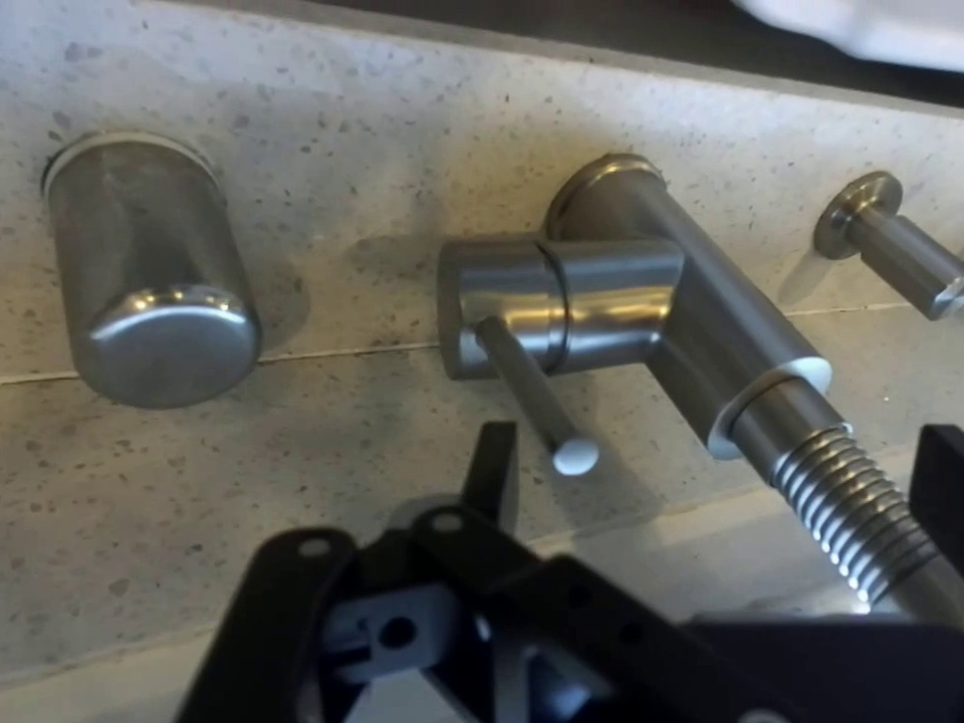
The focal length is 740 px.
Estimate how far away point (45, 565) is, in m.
0.198
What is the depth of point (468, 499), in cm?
12.5
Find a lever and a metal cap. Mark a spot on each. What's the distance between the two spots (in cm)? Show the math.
Lever: pixel (532, 398), depth: about 17.4 cm
Metal cap: pixel (163, 281), depth: about 17.1 cm
Gap in the image plane: about 9.0 cm
Depth gap = 17.4 - 17.1 = 0.3 cm
Total distance = sqrt(gap in the image plane^2 + depth gap^2) = sqrt(9.0^2 + 0.3^2) = 9.0 cm
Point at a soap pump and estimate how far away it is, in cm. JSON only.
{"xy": [894, 245], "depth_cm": 36.2}
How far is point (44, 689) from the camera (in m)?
0.179
